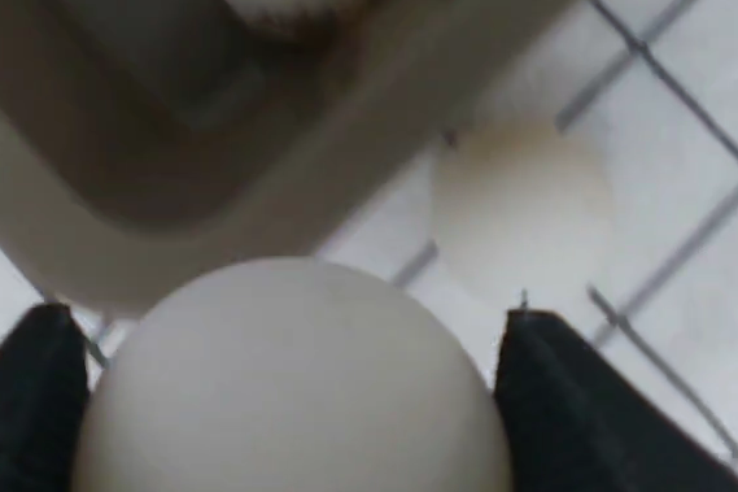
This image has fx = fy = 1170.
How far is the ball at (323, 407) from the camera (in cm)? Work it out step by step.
Physical span ≈ 3.6 cm
Edges: (88, 407), (496, 407)
Span in pixels = 496 - 88 = 408 px
Depth = focal length * physical span / span in pixels = 1170 * 3.6 / 408 = 10.3 cm
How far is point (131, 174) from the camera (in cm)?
22.4
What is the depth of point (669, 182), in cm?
27.4
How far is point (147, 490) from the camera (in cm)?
9.6
